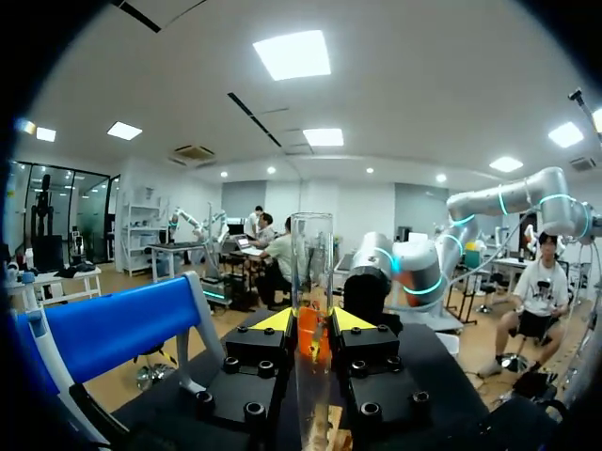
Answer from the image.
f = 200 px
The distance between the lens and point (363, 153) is 3.6 meters.
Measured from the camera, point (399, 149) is 3.2 meters away.
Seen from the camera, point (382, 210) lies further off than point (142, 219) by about 1.8 meters.
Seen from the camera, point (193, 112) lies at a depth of 2.0 meters.
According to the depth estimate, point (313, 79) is 1.6 meters from the camera.
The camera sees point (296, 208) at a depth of 5.5 meters.
